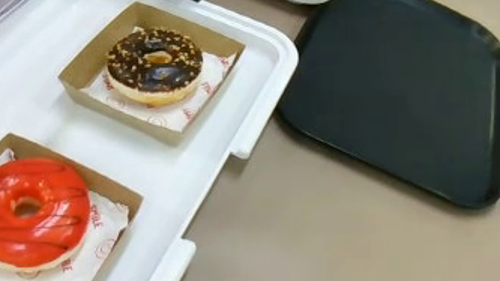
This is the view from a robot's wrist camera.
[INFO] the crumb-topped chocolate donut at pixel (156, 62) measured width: 0.092 meters
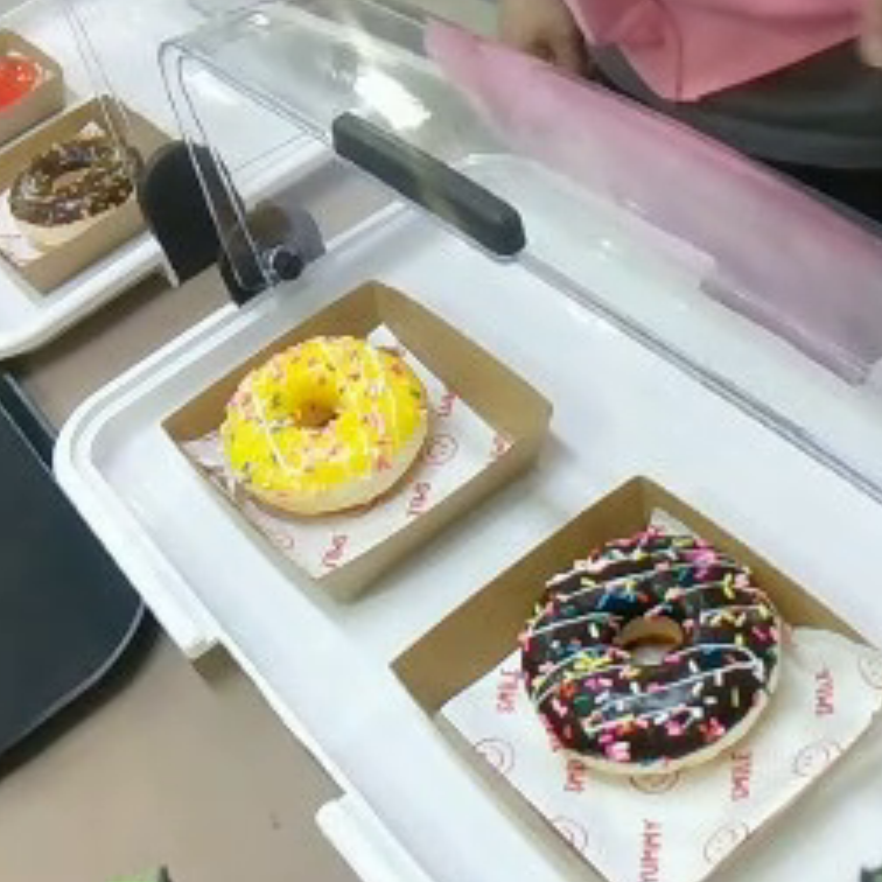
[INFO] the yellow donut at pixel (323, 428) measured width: 0.094 meters
